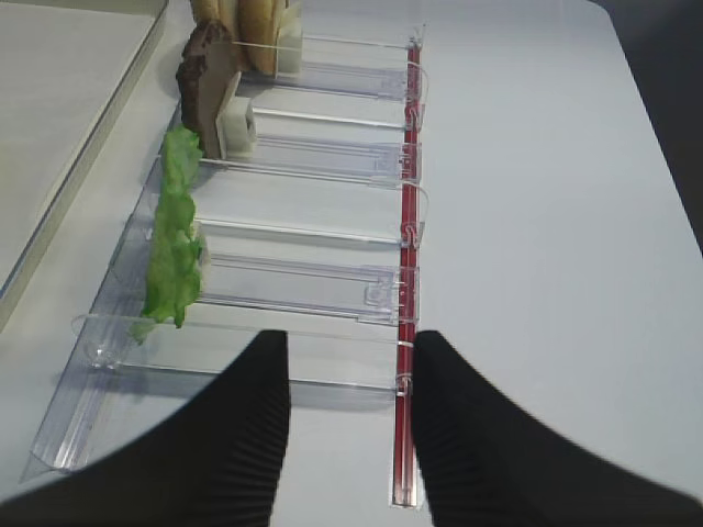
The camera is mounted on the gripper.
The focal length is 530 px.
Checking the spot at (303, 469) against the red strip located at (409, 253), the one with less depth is the spot at (303, 469).
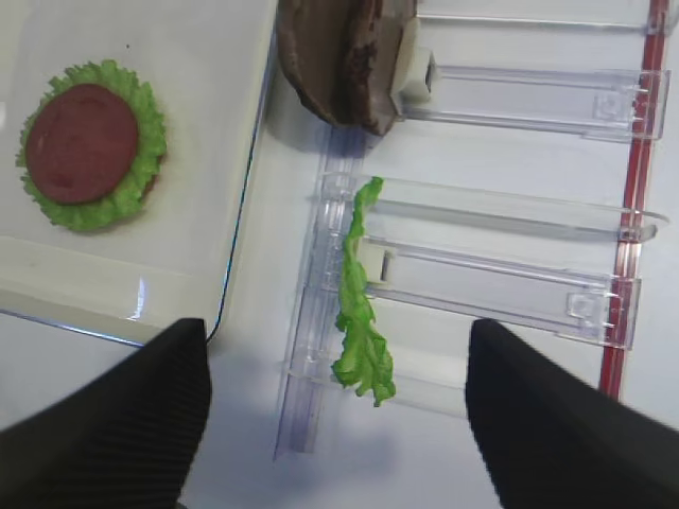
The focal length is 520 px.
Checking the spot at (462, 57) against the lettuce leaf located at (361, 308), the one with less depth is the lettuce leaf located at (361, 308).
